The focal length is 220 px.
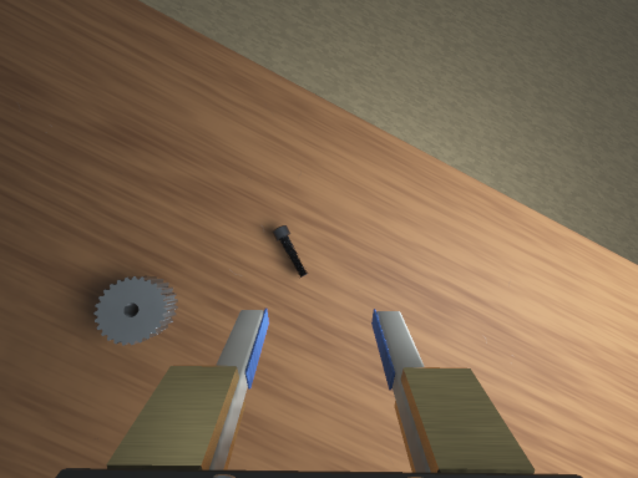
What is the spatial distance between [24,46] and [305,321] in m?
0.38

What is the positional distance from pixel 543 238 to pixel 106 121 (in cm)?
47.5

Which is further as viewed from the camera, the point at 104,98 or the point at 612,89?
the point at 612,89

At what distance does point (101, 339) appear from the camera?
19.1cm

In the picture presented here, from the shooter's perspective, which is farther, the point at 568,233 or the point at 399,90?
the point at 399,90

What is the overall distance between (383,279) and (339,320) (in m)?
0.06

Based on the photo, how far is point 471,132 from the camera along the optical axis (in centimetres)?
102.6

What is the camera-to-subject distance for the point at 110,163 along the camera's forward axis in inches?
8.35

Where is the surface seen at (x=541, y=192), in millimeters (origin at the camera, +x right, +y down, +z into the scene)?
(1014, -213, 1024)

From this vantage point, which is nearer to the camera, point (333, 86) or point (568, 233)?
point (568, 233)

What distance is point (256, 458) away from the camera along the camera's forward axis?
19.2 cm

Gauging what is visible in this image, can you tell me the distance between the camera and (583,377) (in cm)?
23.6

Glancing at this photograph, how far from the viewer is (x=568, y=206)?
1.03m

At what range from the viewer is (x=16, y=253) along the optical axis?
193 mm

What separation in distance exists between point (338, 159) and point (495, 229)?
0.19 m

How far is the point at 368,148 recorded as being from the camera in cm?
24.5

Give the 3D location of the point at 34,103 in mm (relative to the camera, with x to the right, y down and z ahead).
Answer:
(-268, -127, 212)
